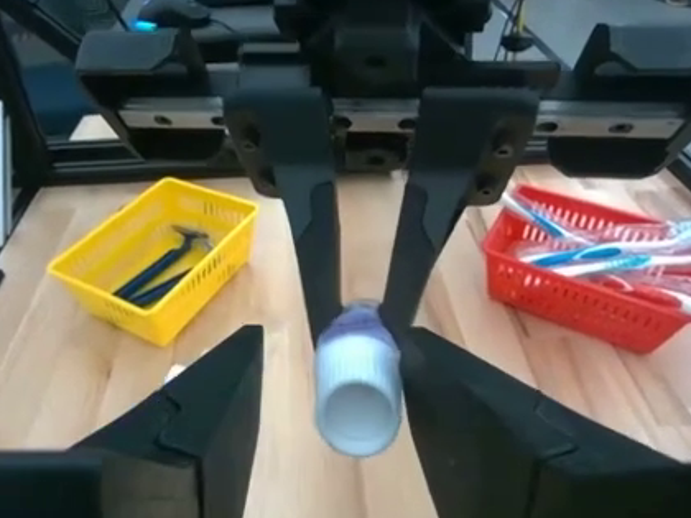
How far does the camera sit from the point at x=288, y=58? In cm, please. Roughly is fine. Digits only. 15
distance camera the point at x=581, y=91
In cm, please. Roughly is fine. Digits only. 16
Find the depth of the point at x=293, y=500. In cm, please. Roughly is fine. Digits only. 33
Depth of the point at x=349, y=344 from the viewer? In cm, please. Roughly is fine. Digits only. 10
